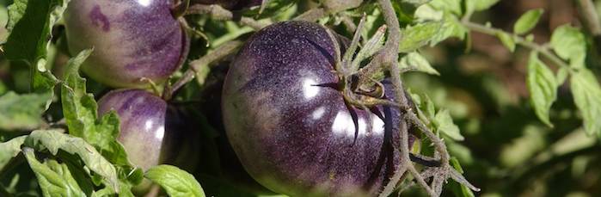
Is the sunlit leaf located at 541,88 or the green leaf located at 88,114 the nearer one?
1: the green leaf
2: the sunlit leaf
1
Along whichever side is longest, how long is the sunlit leaf located at 541,88?
1: 0.025 m
2: 0.036 m
3: 0.017 m
4: 0.053 m
2
need width of the sunlit leaf located at 541,88
(in m)
0.014 m
